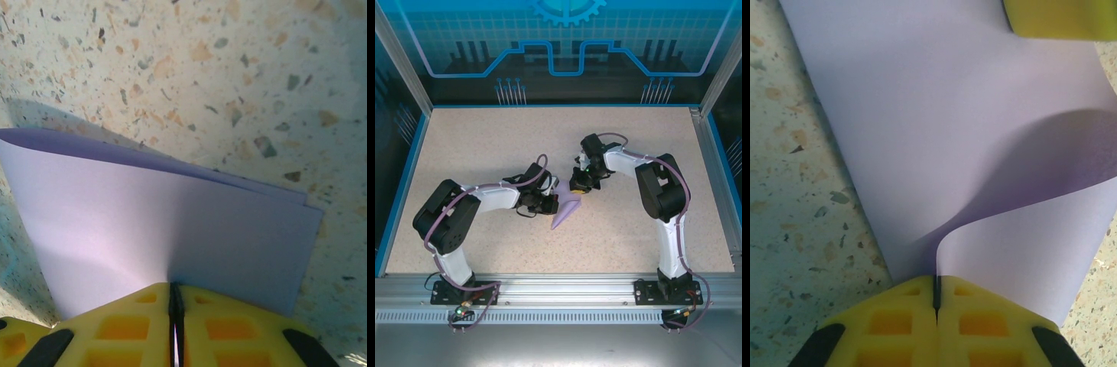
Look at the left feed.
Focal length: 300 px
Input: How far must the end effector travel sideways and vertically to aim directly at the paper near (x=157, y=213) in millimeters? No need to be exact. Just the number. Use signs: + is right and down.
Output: -6, -31
